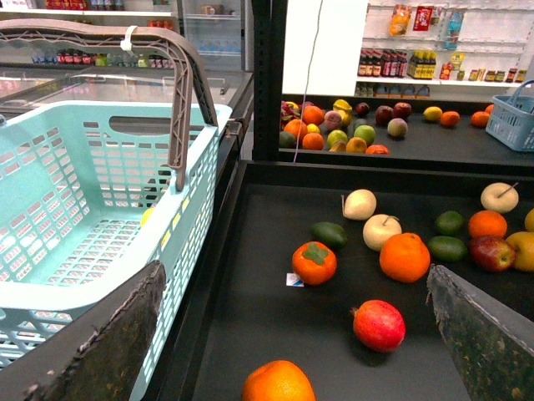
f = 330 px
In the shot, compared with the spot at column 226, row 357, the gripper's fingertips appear higher.
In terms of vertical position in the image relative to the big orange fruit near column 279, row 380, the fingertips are further up.
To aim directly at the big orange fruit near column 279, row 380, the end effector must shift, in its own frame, down.
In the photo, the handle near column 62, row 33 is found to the left of the gripper.
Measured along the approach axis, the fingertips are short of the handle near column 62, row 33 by 24.0 cm.
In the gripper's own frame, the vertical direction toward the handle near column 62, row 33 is up.
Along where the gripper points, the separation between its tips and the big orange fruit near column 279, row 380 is 17.7 cm.
